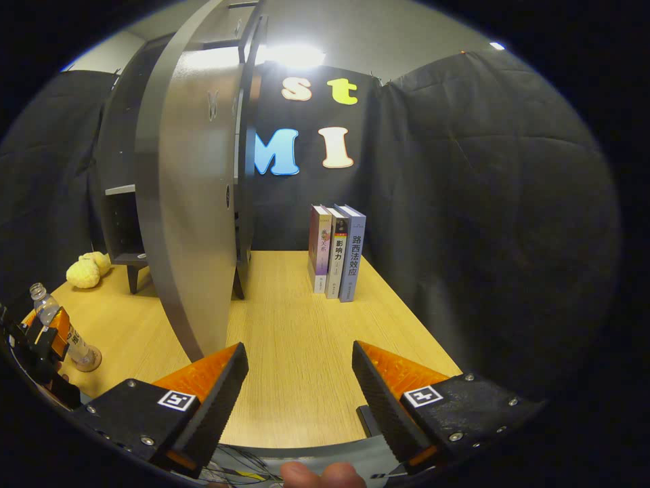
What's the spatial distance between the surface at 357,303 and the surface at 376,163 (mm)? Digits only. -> 904
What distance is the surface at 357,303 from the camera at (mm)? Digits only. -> 566
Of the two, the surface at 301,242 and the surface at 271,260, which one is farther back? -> surface at 301,242
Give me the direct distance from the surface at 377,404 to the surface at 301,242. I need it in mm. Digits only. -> 1010
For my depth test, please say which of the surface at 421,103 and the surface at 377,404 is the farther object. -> surface at 421,103
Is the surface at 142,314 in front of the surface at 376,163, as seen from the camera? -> Yes.
